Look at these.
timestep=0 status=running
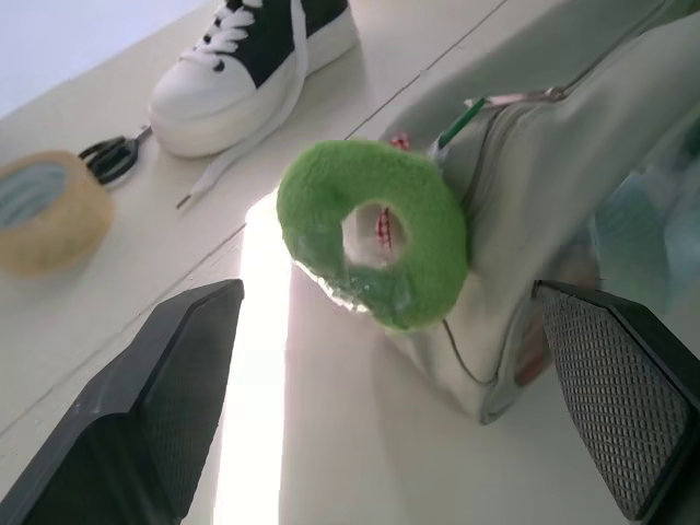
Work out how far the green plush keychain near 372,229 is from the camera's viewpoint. That's 6.4 inches.
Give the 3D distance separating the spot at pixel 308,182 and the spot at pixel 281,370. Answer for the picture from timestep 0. Somewhere around 6.3 inches.
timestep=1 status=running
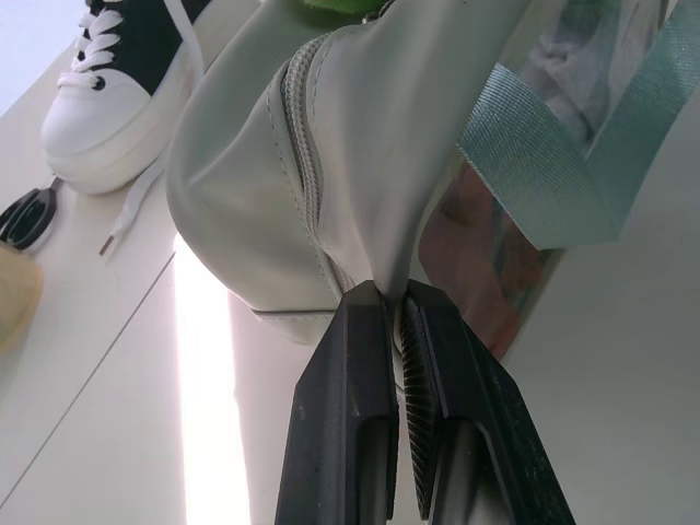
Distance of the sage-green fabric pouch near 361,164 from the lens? Approximately 3.5 inches.
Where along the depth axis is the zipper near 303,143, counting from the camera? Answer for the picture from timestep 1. Around 4.0 inches.
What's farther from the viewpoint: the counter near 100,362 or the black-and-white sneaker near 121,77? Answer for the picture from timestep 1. The black-and-white sneaker, it's more distant.
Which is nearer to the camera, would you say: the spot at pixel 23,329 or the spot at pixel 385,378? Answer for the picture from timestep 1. The spot at pixel 385,378 is in front.
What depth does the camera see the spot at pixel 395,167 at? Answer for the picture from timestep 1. Estimated at 3.3 inches.
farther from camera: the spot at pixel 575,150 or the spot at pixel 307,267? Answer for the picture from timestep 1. It would be the spot at pixel 307,267.
